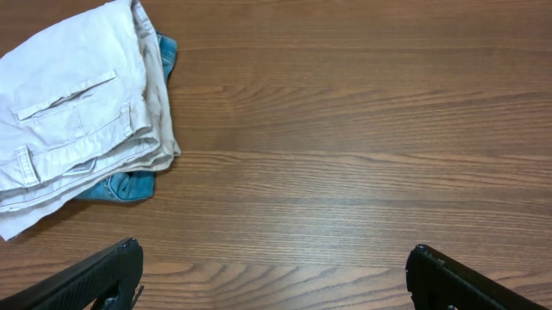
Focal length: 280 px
Question: camera to point column 94, row 164 distance pls
Measure in cm.
Answer: Point column 94, row 164 appears at a camera distance of 34.6 cm.

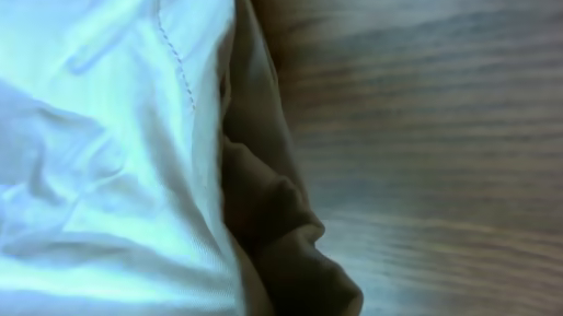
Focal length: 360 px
Question: camera to point column 134, row 222 distance pls
Measure in cm.
Answer: Point column 134, row 222 appears at a camera distance of 25.6 cm.

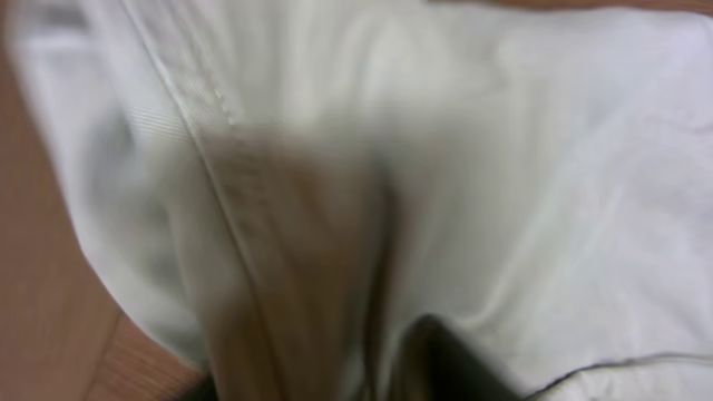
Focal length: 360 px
Question: camera to point column 217, row 378 distance pls
Measure in cm.
Answer: Point column 217, row 378 appears at a camera distance of 6.4 cm.

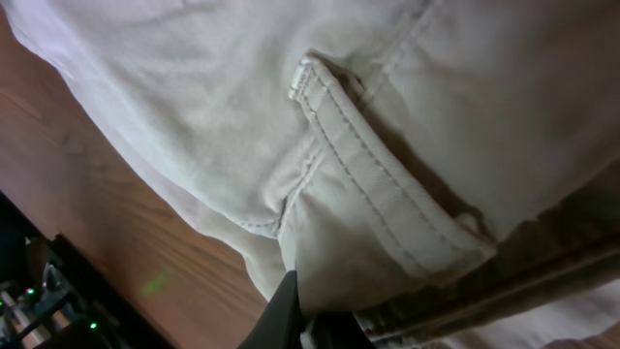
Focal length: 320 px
Question: camera to point column 544, row 294 distance pls
Measure in cm.
Answer: Point column 544, row 294 appears at a camera distance of 9.2 cm.

